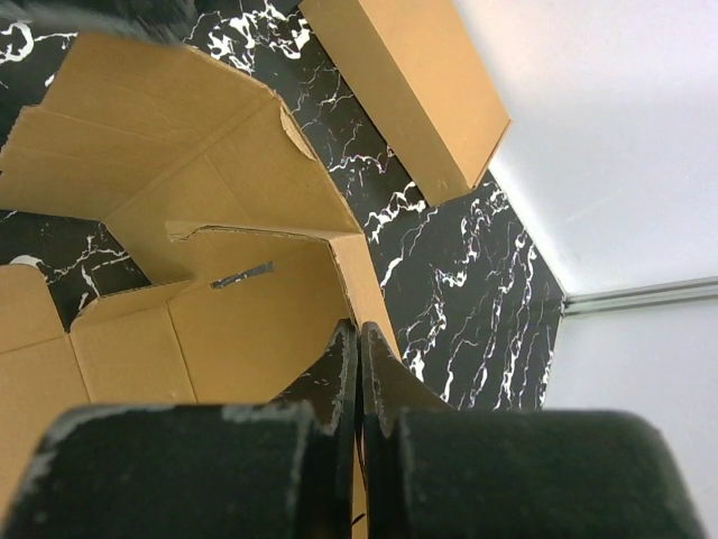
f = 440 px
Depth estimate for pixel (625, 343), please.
0.702 meters.

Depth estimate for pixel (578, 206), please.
0.681 meters.

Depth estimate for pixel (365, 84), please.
0.461 meters.

